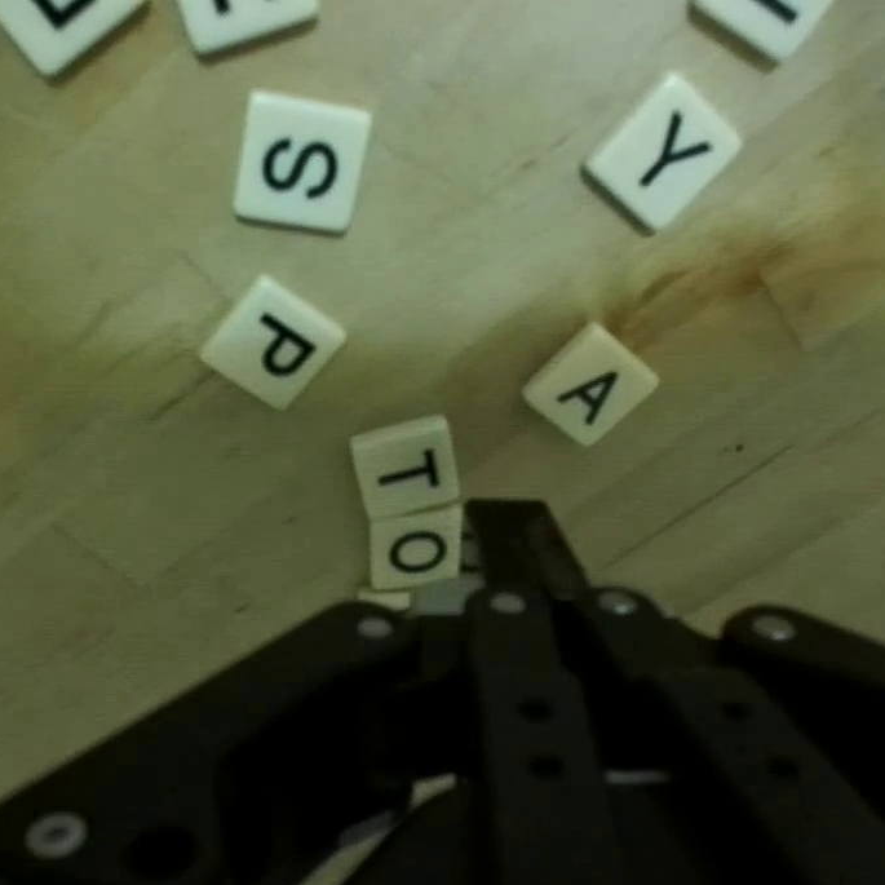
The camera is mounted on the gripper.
Operator: Does moving the small square off-white letter tile at (589, 385) a short way to the right in the image take it farther from the partly hidden tile at (406, 469)?
Robot: yes
Operator: Which way would a fan aimed from the partly hidden tile at (406, 469) at the small square off-white letter tile at (589, 385) push the air, right or left as seen by the camera?
Robot: right
